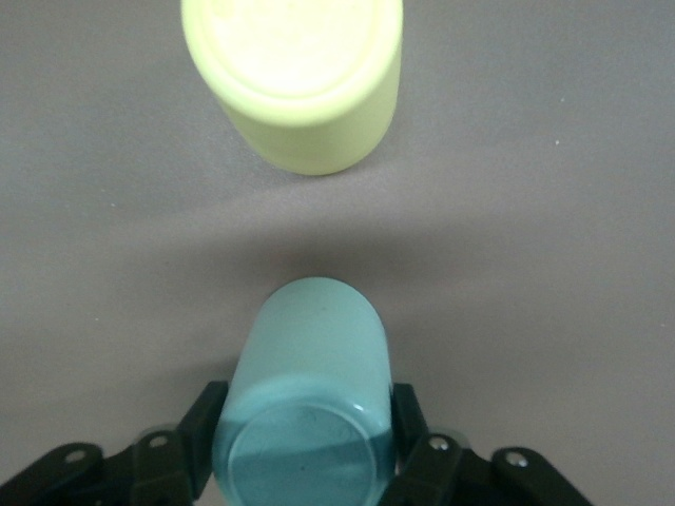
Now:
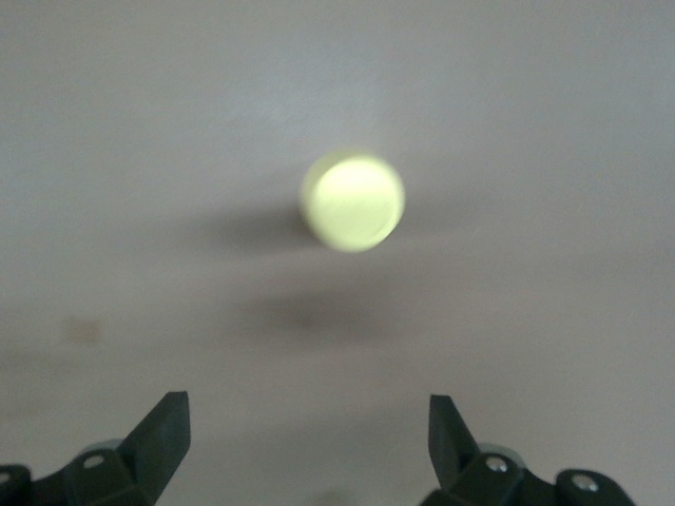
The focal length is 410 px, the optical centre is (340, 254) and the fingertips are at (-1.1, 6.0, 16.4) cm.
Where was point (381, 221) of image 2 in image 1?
[355, 48]
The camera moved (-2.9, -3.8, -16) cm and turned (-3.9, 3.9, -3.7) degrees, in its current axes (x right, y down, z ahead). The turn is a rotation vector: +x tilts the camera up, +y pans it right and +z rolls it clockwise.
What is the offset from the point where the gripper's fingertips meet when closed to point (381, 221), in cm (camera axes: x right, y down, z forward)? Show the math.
In image 1: (355, 48)
Lens distortion: small
Without the rotation = (355, 48) rotated by (3.9, -3.9, 3.7) degrees = (342, 13)
Shift in y = 13 - 221 = -208 px
Pixels from centre = 13 - 254 = -241 px
Depth = (focal length × move down - pixels from centre × move ahead) / shift = (410 × (-3.8) - (-241) × (-16)) / (-208) = (-1558 - 3856) / (-208) = -5414 / (-208) = 26.0 cm
Right of the camera = (x - centre x) × depth / focal length = (381 - 340) × 26.0 / 410 = 2.6 cm
Down from the camera = (y - centre y) × depth / focal length = (221 - 254) × 26.0 / 410 = -2.1 cm
Offset = (right, down, depth) - fingertips = (2.6, -2.1, 26.0) - (-1.1, 6.0, 16.4) = (3.7, -8.1, 9.6) cm
Between the fingers? no
